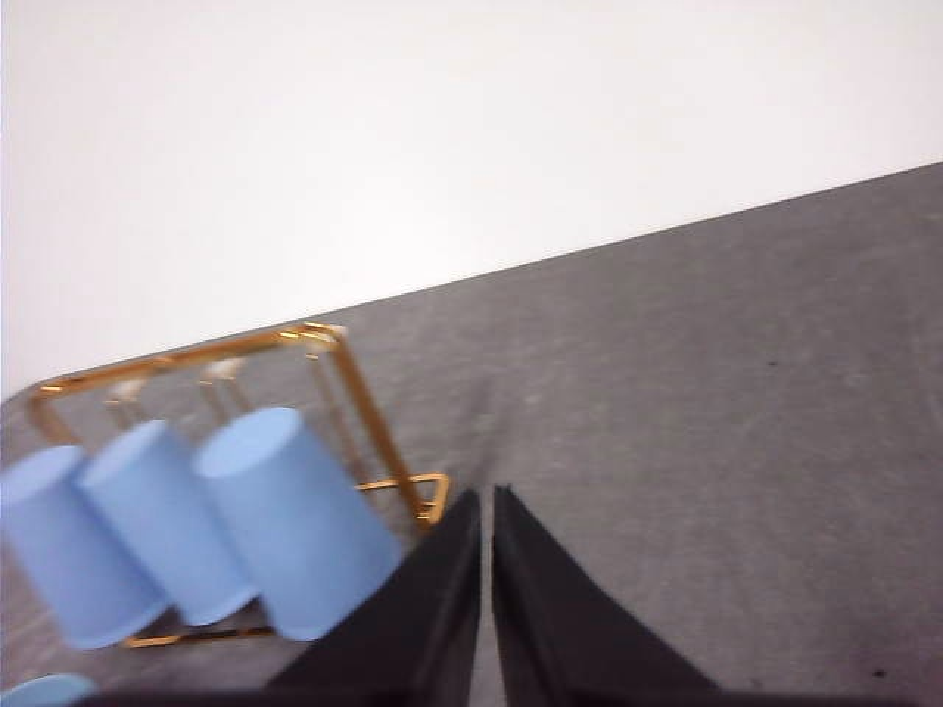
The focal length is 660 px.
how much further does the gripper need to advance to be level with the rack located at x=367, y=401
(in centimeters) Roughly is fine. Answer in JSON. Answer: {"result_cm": 26}
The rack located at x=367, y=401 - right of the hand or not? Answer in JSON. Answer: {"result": false}
